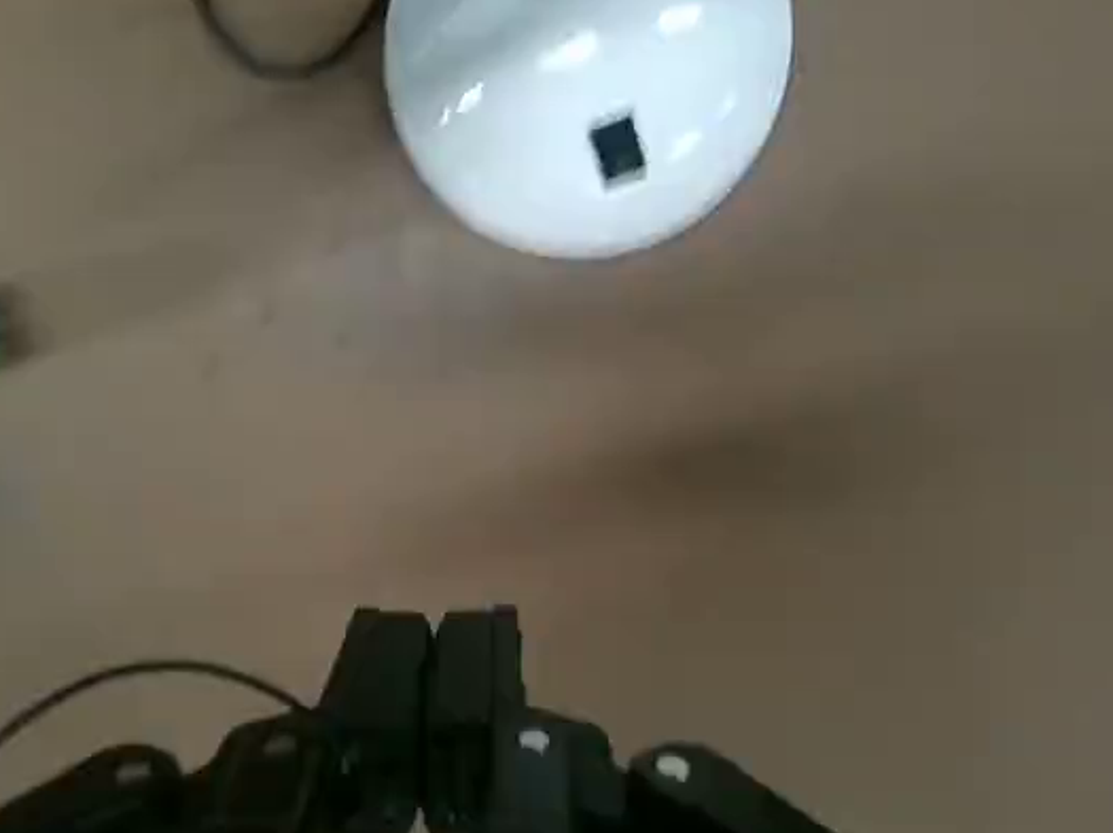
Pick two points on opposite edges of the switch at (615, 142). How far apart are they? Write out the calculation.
Actual size ≈ 1.9 cm
Endpoints: (609, 122), (626, 178)
Size in pixels = √((626 - 609)² + (178 - 122)²) = 59 px
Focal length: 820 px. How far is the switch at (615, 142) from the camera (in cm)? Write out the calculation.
Depth = focal length × actual size / size in pixels = 820 × 1.9 / 59 = 26.4 cm
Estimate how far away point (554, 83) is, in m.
0.268
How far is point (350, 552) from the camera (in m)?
0.337
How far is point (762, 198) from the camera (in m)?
0.288
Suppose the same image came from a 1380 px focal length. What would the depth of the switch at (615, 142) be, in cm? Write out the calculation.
Depth = focal length × actual size / size in pixels = 1380 × 1.9 / 59 = 44.4 cm
